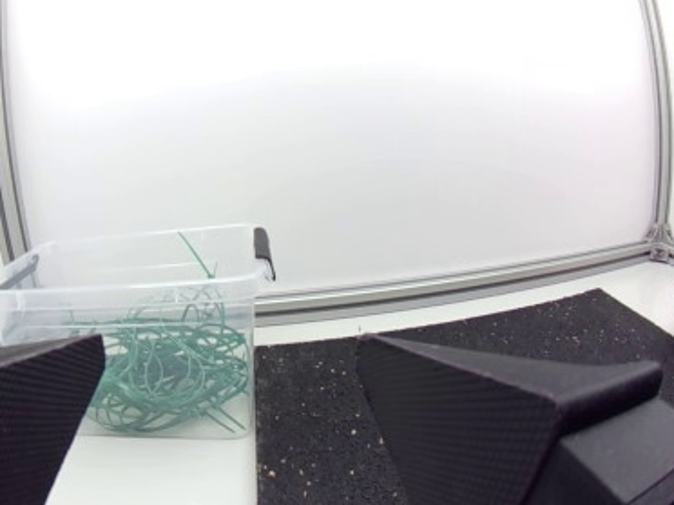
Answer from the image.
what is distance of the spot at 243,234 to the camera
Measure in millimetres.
~460 millimetres
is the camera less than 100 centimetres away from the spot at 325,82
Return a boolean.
true
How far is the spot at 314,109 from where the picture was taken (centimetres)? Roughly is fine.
~57 centimetres
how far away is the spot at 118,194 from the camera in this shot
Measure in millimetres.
~541 millimetres
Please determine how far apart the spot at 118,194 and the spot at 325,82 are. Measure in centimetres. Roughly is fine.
~35 centimetres
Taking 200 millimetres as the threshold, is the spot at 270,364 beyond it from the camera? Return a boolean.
true
